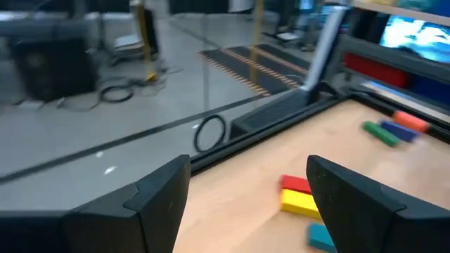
Aiming the tool tip at the red half-round block at pixel (292, 183) without moving forward requires 84mm to the right and 129mm down.
The along-axis distance from the fingertips to the red half-round block at pixel (292, 183) works out to 184mm.
